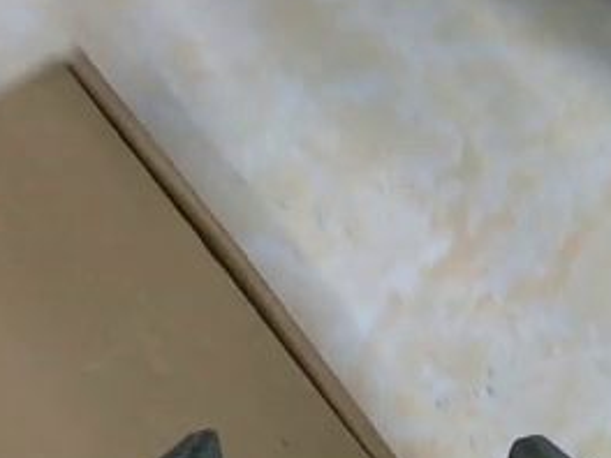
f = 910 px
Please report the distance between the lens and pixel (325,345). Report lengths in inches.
Approximately 13.3 in.
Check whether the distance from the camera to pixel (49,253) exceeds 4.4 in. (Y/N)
Y.
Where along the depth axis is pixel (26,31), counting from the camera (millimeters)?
Approximately 384 mm.
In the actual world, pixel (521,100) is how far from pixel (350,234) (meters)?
Approximately 0.106 m.
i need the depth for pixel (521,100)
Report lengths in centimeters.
Approximately 40.4 cm.
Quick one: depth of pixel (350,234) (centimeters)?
Approximately 36.2 cm.
